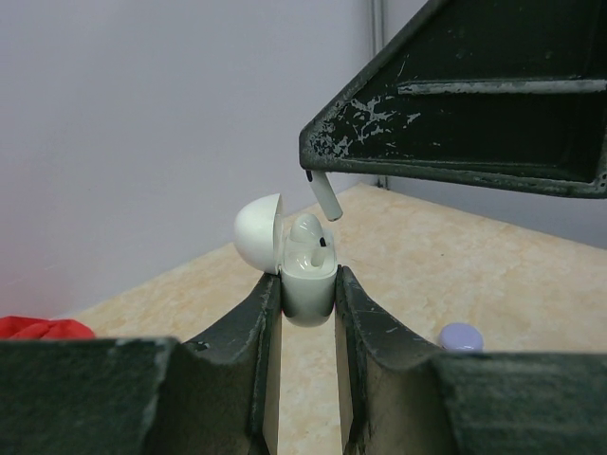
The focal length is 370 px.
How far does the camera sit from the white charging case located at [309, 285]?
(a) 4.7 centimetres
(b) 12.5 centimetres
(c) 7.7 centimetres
b
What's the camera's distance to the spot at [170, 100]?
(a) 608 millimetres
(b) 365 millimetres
a
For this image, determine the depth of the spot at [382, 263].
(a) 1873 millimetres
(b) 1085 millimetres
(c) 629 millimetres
c
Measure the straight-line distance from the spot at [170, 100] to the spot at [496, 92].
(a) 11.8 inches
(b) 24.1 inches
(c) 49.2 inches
b
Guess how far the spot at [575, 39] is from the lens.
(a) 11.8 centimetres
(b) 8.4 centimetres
b
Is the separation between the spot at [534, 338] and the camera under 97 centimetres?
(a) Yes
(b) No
a
